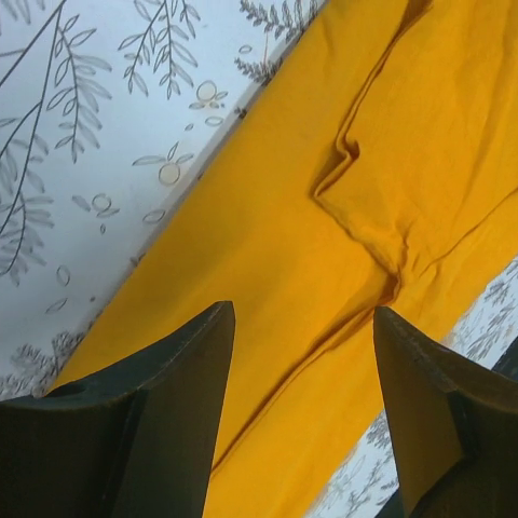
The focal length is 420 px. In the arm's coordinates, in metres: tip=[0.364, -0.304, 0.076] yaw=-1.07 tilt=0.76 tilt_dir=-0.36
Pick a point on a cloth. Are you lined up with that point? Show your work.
Cloth: pixel (435, 126)
Spot straight below the gripper: (235, 265)
Offset right in the picture ≈ 0.113 m
Offset up in the picture ≈ 0.054 m
Picture right, in the arm's axes = (cos(yaw), sin(yaw)) = (cos(-1.07), sin(-1.07)) = (0.480, -0.877)
Picture up, in the arm's axes = (-sin(yaw), cos(yaw)) = (0.877, 0.480)
Move = offset right × picture right + offset up × picture up = 0.113 × (0.480, -0.877) + 0.054 × (0.877, 0.480) = (0.102, -0.073) m
Goal = tip + move = (0.364, -0.304) + (0.102, -0.073) = (0.466, -0.377) m
Length of the move = √(0.102² + (-0.073)²) = 0.125 m
Lined up (within 0.02 m)? 0.125 ≥ 0.02, so no
